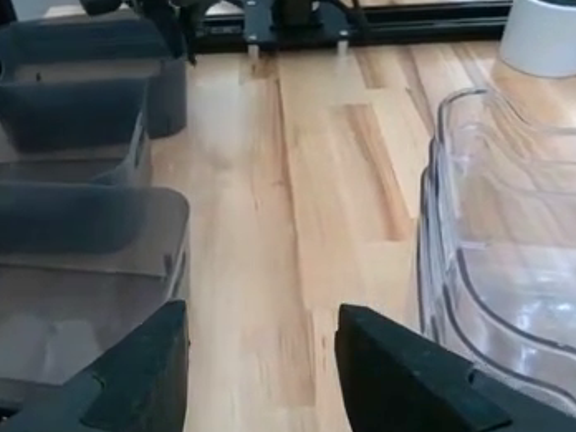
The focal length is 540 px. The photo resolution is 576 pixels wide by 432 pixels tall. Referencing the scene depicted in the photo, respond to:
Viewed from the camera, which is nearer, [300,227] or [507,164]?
[300,227]

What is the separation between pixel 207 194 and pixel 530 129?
0.322 metres

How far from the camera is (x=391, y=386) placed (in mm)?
83

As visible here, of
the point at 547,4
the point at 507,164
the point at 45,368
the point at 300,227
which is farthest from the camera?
the point at 547,4

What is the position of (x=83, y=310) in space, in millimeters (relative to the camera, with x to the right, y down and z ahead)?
(-150, 69, 374)

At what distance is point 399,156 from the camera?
1.708 ft

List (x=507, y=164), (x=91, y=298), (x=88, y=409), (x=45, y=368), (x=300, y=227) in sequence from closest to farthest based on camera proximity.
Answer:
(x=88, y=409)
(x=45, y=368)
(x=91, y=298)
(x=300, y=227)
(x=507, y=164)

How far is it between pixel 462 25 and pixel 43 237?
55.7 centimetres

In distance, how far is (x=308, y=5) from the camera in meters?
0.662

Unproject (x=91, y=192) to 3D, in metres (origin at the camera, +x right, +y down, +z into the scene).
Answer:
(-0.134, -0.016, 0.352)

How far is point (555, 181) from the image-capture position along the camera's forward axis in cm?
49.7

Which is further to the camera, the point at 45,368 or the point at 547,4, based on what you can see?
the point at 547,4

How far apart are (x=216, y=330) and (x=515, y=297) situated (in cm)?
21.3

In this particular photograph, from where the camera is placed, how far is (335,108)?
0.580 meters

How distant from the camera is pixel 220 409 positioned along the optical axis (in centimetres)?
32.5

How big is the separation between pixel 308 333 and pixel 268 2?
0.505 metres

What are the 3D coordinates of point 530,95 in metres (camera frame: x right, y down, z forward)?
(0.253, -0.127, 0.605)

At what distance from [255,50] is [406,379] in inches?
24.57

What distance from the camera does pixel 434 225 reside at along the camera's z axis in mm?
263

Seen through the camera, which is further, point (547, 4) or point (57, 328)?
point (547, 4)

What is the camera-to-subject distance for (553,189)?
1.606 feet

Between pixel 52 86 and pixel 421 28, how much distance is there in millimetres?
449

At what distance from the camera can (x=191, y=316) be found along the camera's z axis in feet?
1.234
